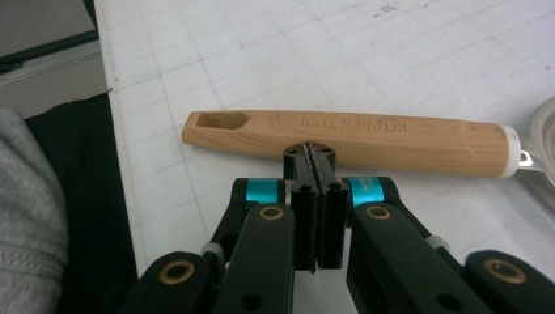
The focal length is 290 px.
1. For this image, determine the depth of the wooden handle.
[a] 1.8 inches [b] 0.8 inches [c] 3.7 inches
[c] 3.7 inches
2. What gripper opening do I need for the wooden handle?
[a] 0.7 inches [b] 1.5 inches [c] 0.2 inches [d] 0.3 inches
[a] 0.7 inches
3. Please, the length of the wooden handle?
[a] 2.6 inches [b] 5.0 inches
[b] 5.0 inches
